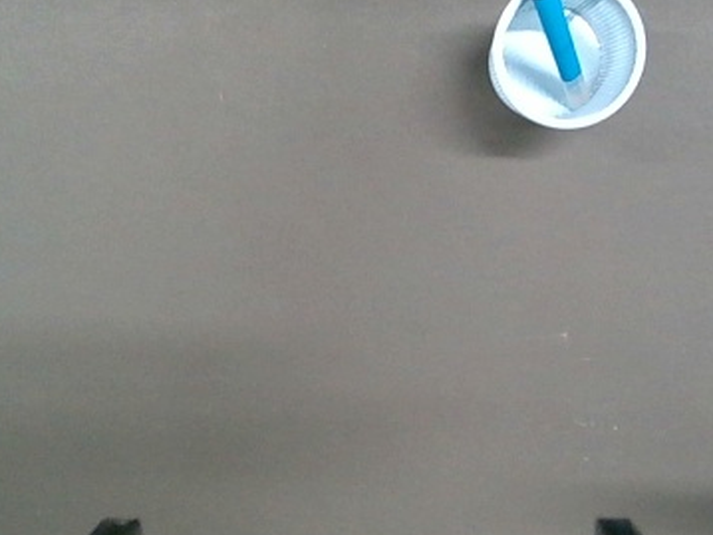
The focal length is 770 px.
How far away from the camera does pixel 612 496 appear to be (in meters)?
0.599

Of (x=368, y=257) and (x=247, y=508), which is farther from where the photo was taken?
(x=247, y=508)

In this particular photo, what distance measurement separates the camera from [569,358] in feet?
1.910

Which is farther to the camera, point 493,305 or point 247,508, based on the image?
point 247,508

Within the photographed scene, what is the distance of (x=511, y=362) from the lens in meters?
0.585

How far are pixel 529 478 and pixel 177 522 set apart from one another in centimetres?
28.5

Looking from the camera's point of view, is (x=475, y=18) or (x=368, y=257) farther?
(x=368, y=257)

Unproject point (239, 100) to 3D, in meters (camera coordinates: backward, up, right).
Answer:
(-0.565, 0.121, -0.084)

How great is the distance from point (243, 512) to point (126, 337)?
0.168 metres

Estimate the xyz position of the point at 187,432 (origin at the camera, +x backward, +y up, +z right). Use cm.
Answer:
(-61.3, -13.0, -13.2)

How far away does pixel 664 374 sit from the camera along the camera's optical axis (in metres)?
0.579

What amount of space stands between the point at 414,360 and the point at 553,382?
4.29 inches

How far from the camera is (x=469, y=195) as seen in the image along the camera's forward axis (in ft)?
1.855

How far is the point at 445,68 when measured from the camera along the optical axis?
0.551 m

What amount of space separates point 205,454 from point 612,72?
1.359 feet

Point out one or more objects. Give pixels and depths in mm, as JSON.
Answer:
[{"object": "blue marker", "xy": [563, 30], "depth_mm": 455}]

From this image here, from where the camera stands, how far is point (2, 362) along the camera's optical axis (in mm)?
613

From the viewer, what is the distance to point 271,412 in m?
0.605
